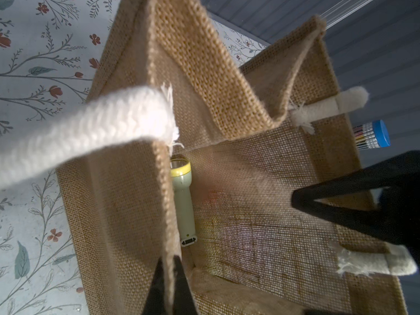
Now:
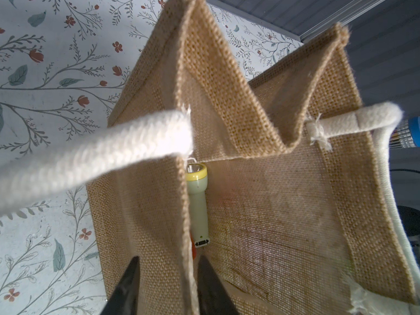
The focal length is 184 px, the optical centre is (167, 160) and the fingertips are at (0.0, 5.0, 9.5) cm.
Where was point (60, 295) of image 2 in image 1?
[22, 306]
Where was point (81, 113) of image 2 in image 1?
[53, 104]
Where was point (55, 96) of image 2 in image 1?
[23, 84]
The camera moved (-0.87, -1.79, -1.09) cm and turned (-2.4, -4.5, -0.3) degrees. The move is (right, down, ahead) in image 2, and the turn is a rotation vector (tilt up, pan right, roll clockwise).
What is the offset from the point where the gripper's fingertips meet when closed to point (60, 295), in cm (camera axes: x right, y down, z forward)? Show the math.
Match in image 1: (22, 306)
Lens distortion: small
Without the rotation = (22, 306) rotated by (2.4, 4.5, 0.3) degrees = (47, 286)
Parallax in x = 47 - 60 = -13 px
Pixels from centre = 47 - 167 = -120 px
Depth = (focal length · move right - pixels from centre · move ahead) / parallax = (184 · (-0.87) - (-120) · (-1.09)) / (-13) = (-160.08 - 130.8) / (-13) = -290.88 / (-13) = 22.4 cm
Right of the camera ≈ -13.0 cm
Down from the camera ≈ 15.4 cm
From the fingertips = (right, down, depth) - fingertips = (-13.0, 15.4, 22.4) - (0.0, 5.0, 9.5) = (-13.0, 10.4, 12.9) cm
Between the fingers? no
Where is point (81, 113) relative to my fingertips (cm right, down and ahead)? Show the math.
Match in image 1: (53, 104)
Lens distortion: small
Without the rotation = (53, 104) rotated by (2.4, 4.5, 0.3) degrees = (71, 98)
Parallax in y = 98 - 113 = -15 px
Pixels from centre = 98 - 160 = -62 px
Depth = (focal length · move down - pixels from centre · move ahead) / parallax = (184 · (-1.79) - (-62) · (-1.09)) / (-15) = (-329.36 - 67.58) / (-15) = -396.94 / (-15) = 26.5 cm
Right of the camera ≈ -12.4 cm
Down from the camera ≈ -6.4 cm
From the fingertips = (right, down, depth) - fingertips = (-12.4, -6.4, 26.5) - (0.0, 5.0, 9.5) = (-12.4, -11.4, 17.0) cm
Between the fingers? no
